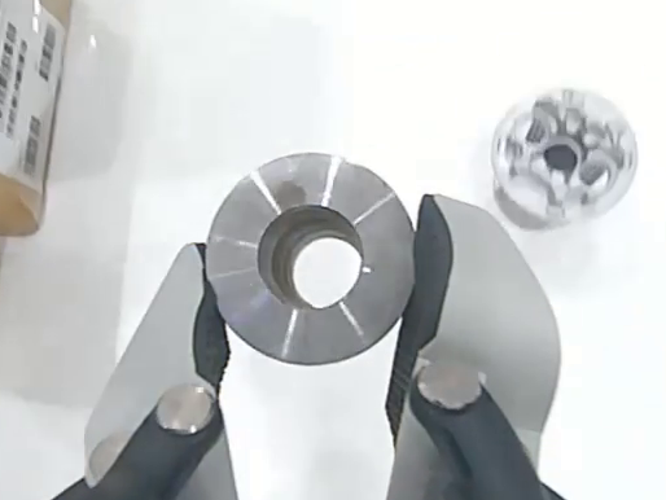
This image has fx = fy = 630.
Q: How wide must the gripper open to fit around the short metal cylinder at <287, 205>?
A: I'd put it at 3.6 cm.
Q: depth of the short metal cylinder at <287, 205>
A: That's 11.0 cm.
